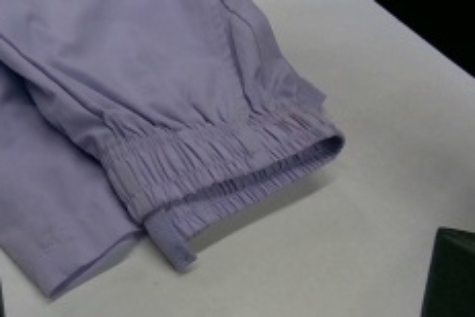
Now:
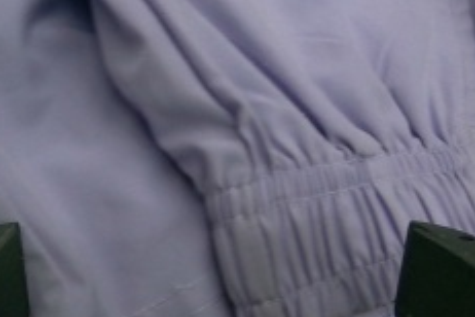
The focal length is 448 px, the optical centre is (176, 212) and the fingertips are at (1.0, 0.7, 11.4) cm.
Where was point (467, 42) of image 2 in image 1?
[233, 78]
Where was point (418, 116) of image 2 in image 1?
[209, 113]
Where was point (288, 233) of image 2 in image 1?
[140, 163]
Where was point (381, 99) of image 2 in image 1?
[183, 107]
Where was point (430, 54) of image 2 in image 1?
[213, 86]
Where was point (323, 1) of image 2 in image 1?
[147, 72]
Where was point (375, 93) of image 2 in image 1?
[179, 105]
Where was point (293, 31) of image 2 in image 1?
[135, 87]
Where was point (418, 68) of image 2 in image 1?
[206, 93]
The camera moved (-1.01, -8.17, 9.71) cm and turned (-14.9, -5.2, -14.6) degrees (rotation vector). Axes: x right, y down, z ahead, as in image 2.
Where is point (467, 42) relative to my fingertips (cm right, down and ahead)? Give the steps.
In image 1: (233, 78)
Lens distortion: small
Without the rotation = (233, 78) rotated by (14.9, 5.2, 14.6) degrees = (337, -38)
Parallax in x = 337 - 467 = -130 px
Pixels from centre = 337 - 176 = 161 px
Depth = (focal length × move right - pixels from centre × move ahead) / parallax = (448 × (-1.01) - 161 × 9.71) / (-130) = (-452.48 - 1563.31) / (-130) = -2015.79 / (-130) = 15.5 cm
Right of the camera ≈ 10.2 cm
Down from the camera ≈ -6.0 cm
Offset = (right, down, depth) - fingertips = (10.2, -6.0, 15.5) - (1.0, 0.7, 11.4) = (9.2, -6.7, 4.1) cm
Would the fingertips close on that exact spot? no
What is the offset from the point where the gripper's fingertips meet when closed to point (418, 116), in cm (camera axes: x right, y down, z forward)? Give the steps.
In image 1: (209, 113)
Lens distortion: small
Without the rotation = (209, 113) rotated by (14.9, 5.2, 14.6) degrees = (298, -2)
Parallax in x = 298 - 418 = -120 px
Pixels from centre = 298 - 176 = 122 px
Depth = (focal length × move right - pixels from centre × move ahead) / parallax = (448 × (-1.01) - 122 × 9.71) / (-120) = (-452.48 - 1184.62) / (-120) = -1637.1 / (-120) = 13.6 cm
Right of the camera = (x - centre x) × depth / focal length = (418 - 176) × 13.6 / 448 = 7.3 cm
Down from the camera = (y - centre y) × depth / focal length = (116 - 212) × 13.6 / 448 = -2.9 cm
Offset = (right, down, depth) - fingertips = (7.3, -2.9, 13.6) - (1.0, 0.7, 11.4) = (6.3, -3.6, 2.2) cm
Would the fingertips close on that exact spot? no
